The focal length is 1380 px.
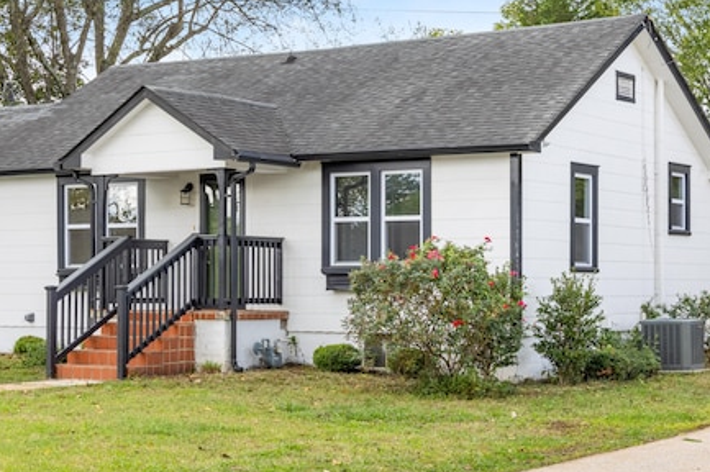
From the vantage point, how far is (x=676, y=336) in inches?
788

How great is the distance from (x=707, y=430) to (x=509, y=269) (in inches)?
189

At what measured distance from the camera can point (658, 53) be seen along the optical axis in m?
22.0

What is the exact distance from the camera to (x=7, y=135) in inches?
980

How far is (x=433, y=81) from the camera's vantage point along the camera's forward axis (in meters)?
21.3

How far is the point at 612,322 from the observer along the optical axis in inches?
825

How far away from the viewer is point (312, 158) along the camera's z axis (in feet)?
64.8

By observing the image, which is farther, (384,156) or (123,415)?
(384,156)

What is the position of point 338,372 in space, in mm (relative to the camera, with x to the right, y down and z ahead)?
(-231, 1918, 19349)

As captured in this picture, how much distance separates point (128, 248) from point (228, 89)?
4.28 metres

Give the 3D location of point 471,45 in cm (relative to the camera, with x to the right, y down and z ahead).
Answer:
(191, -314, 2263)

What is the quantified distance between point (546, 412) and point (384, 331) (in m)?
2.72

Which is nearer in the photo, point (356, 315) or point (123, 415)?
point (123, 415)

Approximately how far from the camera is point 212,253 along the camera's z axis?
20.2 m

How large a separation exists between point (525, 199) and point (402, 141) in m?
1.88

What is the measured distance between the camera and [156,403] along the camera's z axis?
15.2 meters

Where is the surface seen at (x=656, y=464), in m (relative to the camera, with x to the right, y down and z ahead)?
(2.44, 1.85, 11.22)

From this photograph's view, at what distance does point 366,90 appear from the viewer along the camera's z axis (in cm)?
2169

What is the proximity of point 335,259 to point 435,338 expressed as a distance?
3.48m

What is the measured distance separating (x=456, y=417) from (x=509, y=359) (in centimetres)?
296

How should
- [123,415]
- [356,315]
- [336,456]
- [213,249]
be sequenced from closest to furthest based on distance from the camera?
1. [336,456]
2. [123,415]
3. [356,315]
4. [213,249]

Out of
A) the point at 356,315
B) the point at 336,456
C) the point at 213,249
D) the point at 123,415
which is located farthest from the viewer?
the point at 213,249

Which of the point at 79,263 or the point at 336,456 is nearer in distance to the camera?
the point at 336,456
